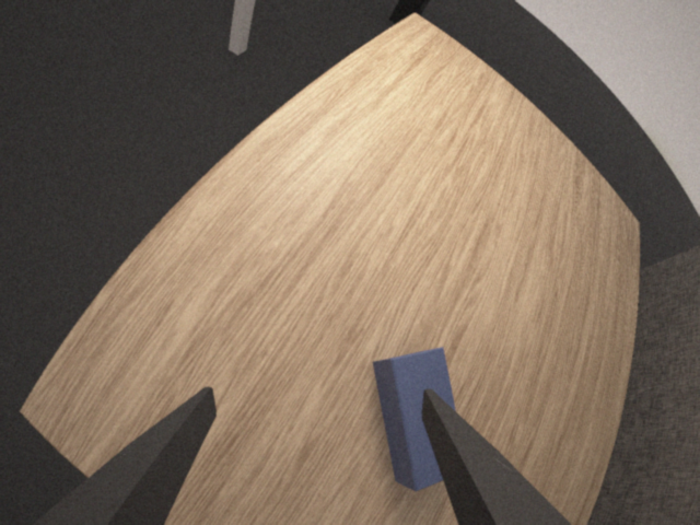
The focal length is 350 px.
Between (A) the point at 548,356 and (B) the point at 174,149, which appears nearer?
(A) the point at 548,356

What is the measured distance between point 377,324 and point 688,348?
2.132 ft

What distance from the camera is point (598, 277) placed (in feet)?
1.52

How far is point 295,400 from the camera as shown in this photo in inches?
10.61

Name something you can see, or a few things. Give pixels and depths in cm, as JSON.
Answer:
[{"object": "block", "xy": [405, 412], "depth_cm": 25.5}]

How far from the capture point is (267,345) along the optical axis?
0.28 metres

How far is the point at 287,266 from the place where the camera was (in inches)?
11.98

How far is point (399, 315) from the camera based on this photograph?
32.5 cm

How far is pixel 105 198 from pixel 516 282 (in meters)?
1.20

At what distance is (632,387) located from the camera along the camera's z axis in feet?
1.73

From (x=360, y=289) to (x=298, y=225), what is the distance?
0.08 metres

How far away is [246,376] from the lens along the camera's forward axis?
10.35 inches

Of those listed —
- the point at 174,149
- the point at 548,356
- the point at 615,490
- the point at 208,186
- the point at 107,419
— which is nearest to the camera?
the point at 107,419

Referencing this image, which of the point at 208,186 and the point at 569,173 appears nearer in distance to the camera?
the point at 208,186

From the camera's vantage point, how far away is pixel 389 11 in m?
1.87

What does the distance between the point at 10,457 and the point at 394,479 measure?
3.963 ft

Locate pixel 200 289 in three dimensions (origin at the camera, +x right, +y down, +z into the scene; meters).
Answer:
(-0.123, 0.022, 0.273)

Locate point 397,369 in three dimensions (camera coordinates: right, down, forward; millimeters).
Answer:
(37, 83, 265)
